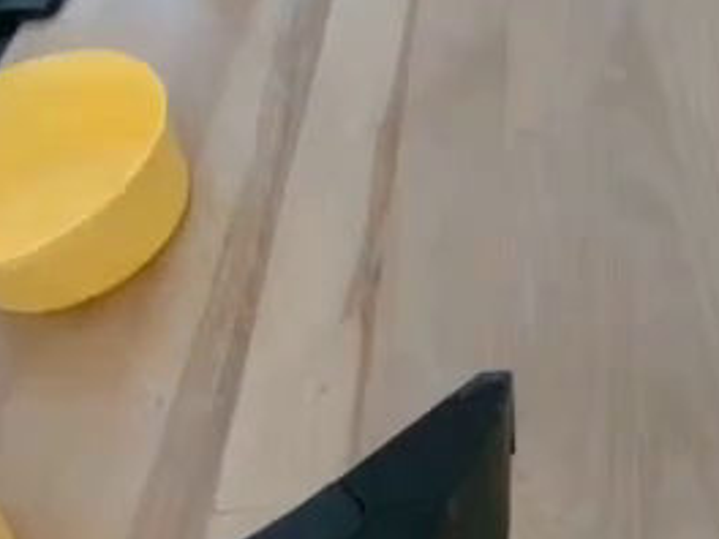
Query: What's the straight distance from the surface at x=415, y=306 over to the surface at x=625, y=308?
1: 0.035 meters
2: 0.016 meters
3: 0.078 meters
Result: 3
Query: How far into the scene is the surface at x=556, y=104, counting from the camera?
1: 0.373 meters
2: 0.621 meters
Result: 1
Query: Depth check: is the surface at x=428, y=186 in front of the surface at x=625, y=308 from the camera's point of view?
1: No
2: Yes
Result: 1
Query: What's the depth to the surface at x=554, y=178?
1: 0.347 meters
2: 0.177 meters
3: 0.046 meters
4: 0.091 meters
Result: 1
